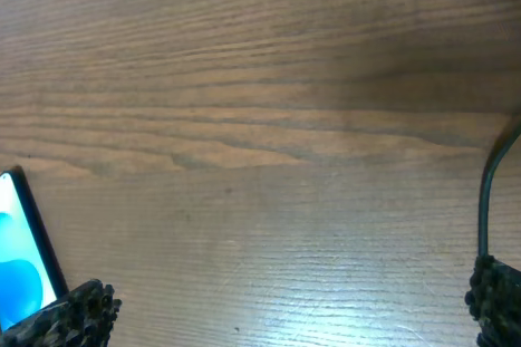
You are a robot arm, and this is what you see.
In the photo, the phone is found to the left of the gripper.
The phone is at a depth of 30.2 cm.
